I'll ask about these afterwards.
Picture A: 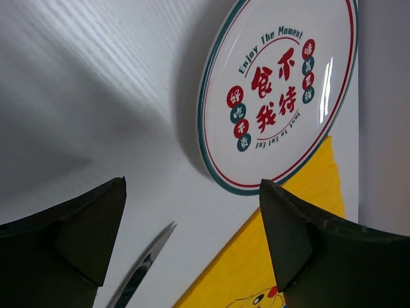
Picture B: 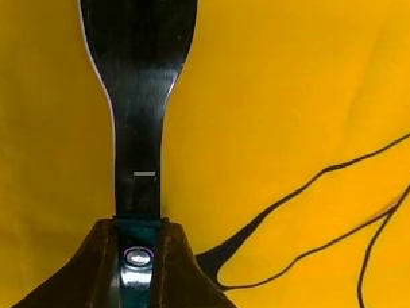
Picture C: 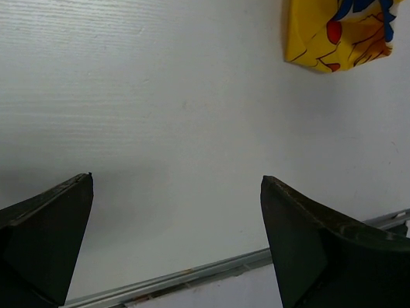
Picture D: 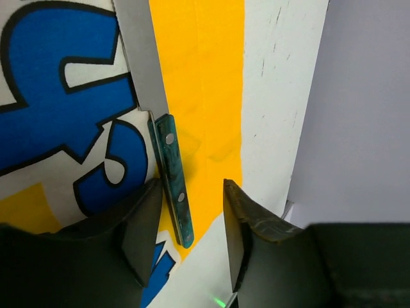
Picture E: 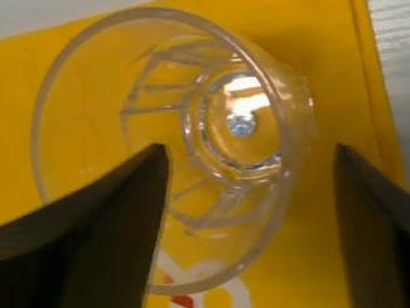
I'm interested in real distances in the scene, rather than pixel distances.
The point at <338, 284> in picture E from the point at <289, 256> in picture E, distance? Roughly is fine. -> 1 in
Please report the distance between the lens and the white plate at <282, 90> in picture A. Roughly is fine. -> 10 in
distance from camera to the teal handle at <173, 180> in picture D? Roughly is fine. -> 6 in
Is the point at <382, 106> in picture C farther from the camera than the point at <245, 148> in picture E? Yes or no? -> Yes
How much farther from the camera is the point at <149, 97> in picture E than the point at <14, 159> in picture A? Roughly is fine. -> 4 in
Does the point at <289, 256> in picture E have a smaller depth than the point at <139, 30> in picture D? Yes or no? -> No
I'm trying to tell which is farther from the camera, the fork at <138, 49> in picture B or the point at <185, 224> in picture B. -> The point at <185, 224> in picture B
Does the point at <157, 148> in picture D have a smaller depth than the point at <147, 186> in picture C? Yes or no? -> Yes
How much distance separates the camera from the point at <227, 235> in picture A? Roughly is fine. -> 12 in
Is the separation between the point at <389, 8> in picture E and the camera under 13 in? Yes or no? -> Yes
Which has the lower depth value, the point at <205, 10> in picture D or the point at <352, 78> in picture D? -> The point at <205, 10> in picture D
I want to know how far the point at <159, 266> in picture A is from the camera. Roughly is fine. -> 10 in
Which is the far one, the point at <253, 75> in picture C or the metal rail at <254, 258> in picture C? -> The metal rail at <254, 258> in picture C
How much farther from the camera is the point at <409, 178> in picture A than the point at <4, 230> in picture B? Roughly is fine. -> 11 in
